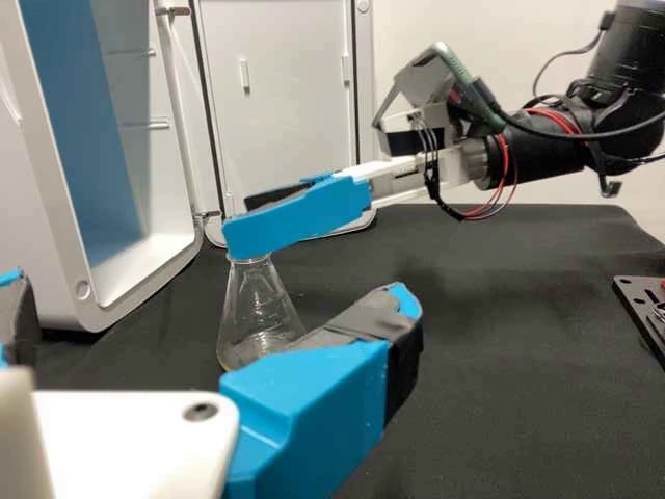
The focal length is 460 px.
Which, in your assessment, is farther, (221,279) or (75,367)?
(221,279)

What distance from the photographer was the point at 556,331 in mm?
435

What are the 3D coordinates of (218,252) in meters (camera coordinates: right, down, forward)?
(-0.163, 0.001, 0.677)

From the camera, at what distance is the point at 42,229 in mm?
409

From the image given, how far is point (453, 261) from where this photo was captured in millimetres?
597

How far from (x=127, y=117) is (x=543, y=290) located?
54.4 centimetres

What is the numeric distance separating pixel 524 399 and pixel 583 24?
587 millimetres

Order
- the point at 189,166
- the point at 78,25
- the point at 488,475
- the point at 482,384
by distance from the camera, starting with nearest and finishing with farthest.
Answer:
the point at 488,475 < the point at 482,384 < the point at 78,25 < the point at 189,166

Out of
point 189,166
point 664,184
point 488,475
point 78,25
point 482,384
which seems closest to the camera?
point 488,475

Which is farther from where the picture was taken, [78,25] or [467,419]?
[78,25]

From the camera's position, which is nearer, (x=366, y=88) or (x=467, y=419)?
(x=467, y=419)

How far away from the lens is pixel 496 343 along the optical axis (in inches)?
16.58

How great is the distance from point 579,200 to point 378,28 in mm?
429

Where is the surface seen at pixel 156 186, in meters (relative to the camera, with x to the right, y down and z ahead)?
(-0.236, -0.088, 0.635)

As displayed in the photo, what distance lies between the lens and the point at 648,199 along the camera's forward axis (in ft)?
2.50

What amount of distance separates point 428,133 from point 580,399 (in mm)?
240

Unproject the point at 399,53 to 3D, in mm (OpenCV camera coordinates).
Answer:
(109, -312, 739)

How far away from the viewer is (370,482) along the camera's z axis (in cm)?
29.0

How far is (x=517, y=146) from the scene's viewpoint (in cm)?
39.6

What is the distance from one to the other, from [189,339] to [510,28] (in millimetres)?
628

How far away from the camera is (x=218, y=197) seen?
656 mm

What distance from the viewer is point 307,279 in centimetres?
57.4

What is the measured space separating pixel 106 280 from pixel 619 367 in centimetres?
51.7
